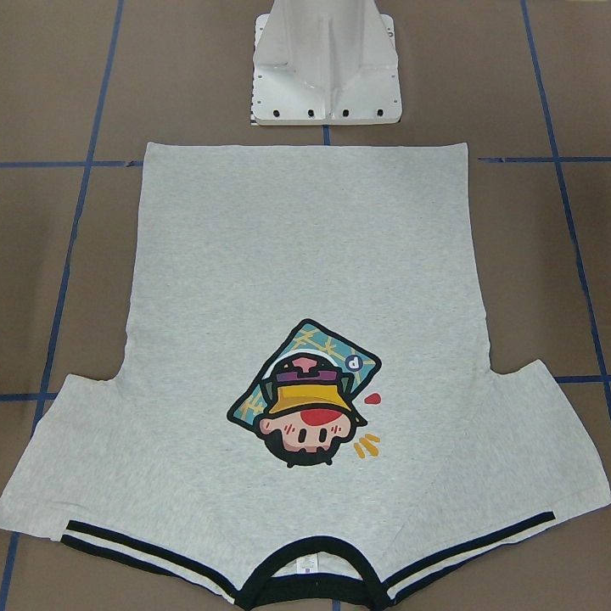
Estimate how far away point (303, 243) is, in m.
0.93
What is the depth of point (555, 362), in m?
0.86
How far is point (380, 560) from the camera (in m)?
0.74
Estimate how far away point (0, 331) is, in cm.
84.7
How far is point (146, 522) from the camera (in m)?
0.75
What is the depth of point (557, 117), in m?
1.06
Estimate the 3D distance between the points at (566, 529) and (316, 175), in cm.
65.3
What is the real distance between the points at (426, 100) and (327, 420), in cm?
61.4
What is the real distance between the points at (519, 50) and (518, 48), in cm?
0.4
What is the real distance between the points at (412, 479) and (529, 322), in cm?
29.9
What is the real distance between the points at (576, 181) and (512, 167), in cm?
11.2
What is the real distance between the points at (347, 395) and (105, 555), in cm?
36.3
